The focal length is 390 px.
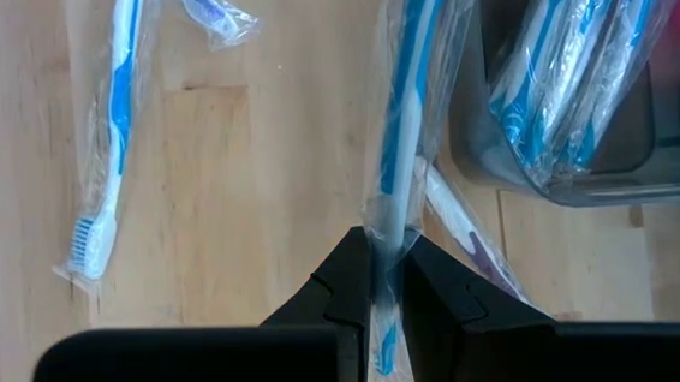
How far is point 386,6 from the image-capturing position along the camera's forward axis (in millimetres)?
213

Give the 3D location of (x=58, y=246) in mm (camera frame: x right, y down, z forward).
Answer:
(-144, 28, 204)

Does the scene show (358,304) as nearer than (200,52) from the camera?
Yes

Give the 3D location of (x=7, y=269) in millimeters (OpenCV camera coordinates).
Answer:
(-167, 40, 203)

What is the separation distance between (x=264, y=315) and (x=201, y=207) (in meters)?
0.07

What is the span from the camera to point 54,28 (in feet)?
0.67

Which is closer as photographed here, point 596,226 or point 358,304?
point 358,304

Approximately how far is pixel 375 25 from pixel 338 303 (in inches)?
7.25

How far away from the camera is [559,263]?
0.712 feet

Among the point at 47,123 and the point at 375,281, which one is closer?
the point at 375,281

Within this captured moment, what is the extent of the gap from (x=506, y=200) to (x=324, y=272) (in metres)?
0.17

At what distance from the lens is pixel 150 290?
206 mm

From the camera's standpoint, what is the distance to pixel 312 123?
0.21 m

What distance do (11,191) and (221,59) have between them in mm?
125

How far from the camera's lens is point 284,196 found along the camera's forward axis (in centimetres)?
21.0

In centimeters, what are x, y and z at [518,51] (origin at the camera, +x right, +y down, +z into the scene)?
(8.3, -6.5, 17.7)

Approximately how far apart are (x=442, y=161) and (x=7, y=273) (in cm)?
23.1

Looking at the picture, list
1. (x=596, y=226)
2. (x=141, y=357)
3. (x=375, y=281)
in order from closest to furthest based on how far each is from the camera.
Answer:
(x=141, y=357)
(x=375, y=281)
(x=596, y=226)

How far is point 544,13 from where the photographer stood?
17.2cm

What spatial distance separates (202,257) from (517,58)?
0.18m

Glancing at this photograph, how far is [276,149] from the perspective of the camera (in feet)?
0.69

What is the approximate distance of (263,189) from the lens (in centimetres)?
20.9

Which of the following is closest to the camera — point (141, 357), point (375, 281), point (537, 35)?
point (141, 357)
